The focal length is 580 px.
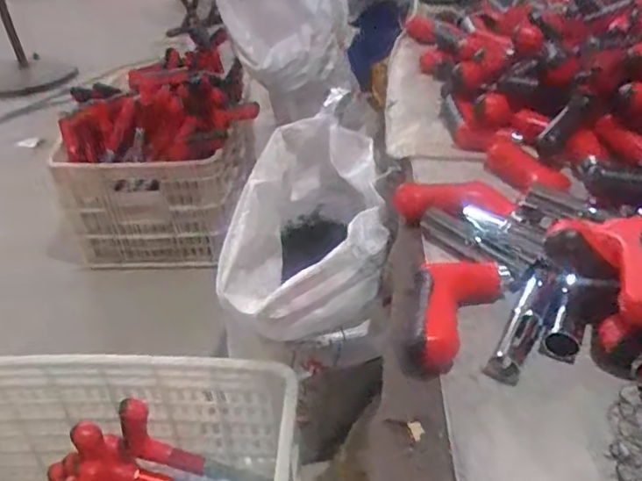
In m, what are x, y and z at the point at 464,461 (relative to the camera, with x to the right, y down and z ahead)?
(0.101, 0.156, 0.407)

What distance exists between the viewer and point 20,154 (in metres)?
1.943

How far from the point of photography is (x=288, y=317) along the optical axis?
837 millimetres

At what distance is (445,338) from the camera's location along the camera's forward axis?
0.463 m

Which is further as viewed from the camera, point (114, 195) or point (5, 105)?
point (5, 105)

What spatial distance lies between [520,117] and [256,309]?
440 millimetres

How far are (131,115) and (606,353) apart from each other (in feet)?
3.846

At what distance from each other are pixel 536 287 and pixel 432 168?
0.263 meters

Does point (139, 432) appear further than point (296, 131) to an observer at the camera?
No

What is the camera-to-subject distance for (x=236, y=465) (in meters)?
0.981

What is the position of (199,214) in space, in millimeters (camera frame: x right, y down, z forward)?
(-301, -64, 1425)

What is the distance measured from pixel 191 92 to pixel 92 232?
0.440m

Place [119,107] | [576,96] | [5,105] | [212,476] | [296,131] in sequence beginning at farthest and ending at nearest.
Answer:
[5,105]
[119,107]
[296,131]
[212,476]
[576,96]

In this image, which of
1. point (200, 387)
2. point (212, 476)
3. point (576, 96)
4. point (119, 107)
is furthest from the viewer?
point (119, 107)

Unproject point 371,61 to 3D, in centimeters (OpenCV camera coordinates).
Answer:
(18.8, -66.9, 214.7)

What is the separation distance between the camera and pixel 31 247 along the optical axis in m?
1.499

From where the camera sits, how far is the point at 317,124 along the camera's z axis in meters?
1.029

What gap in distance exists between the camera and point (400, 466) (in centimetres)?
41.8

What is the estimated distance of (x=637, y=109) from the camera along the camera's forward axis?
68.8 cm

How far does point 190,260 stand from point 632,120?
43.47 inches

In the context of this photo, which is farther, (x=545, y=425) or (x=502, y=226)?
(x=502, y=226)

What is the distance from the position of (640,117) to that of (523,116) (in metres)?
0.136

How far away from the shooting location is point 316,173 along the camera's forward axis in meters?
1.077
